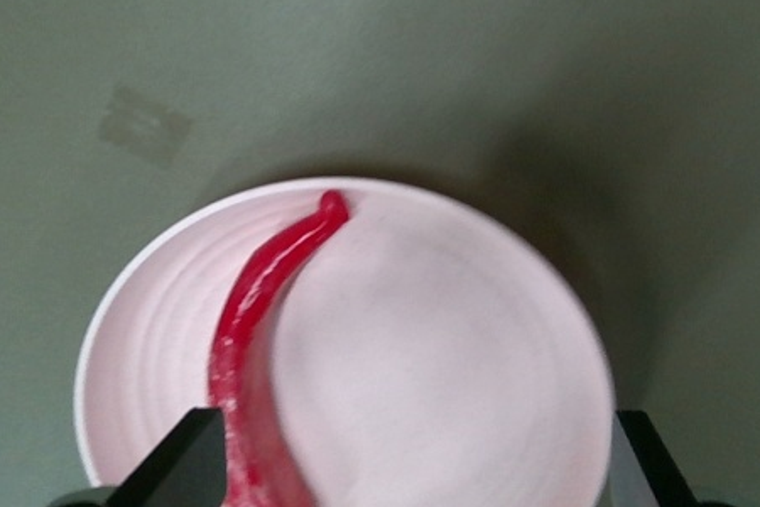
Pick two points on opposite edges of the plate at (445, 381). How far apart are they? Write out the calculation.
Real span ≈ 18.9 cm
Edges: (76, 376), (608, 376)
Span in pixels = 608 − 76 = 532 px
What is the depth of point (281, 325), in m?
0.252
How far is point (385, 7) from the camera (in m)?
0.227
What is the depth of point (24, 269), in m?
0.250
